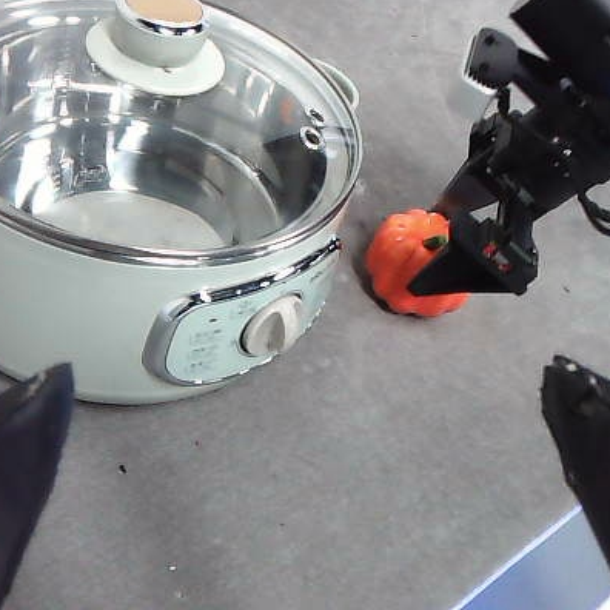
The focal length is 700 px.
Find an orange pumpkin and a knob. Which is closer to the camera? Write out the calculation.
Orange pumpkin: at (408, 239), depth ≈ 50.1 cm
Knob: at (274, 328), depth ≈ 36.0 cm
Comparison: 36.0 < 50.1
Answer: knob
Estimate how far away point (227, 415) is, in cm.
41.7
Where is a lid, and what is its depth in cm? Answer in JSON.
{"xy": [216, 156], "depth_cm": 48.9}
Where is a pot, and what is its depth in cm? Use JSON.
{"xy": [127, 164], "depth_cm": 49.8}
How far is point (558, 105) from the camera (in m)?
0.40
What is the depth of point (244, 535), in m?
0.37
